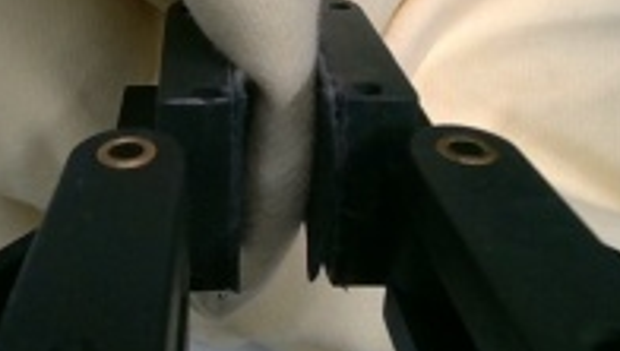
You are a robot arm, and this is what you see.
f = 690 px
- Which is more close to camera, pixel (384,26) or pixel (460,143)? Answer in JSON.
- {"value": "pixel (460,143)"}
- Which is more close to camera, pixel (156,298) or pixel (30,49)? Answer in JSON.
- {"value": "pixel (156,298)"}
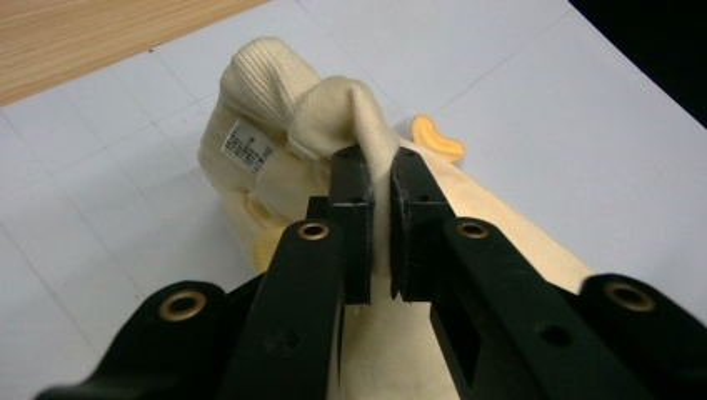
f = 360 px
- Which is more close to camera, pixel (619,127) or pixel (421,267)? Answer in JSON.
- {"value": "pixel (421,267)"}
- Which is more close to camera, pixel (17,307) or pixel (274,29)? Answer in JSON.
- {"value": "pixel (17,307)"}
